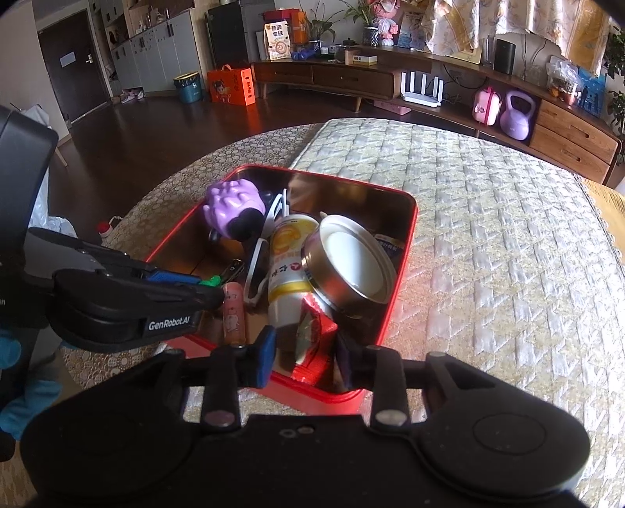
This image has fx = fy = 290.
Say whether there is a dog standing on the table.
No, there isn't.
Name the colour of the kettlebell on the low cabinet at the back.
The kettlebell is purple.
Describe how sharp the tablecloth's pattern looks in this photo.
The tablecloth's pattern is fairly clear, so its texture is easy to make out.
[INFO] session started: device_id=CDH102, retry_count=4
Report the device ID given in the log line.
CDH102
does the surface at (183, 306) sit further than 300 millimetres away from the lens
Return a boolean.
False
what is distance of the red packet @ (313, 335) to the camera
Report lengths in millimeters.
141 millimetres.
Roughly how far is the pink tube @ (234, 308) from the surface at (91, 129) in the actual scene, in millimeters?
3983 millimetres.
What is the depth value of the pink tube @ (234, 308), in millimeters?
218 millimetres.
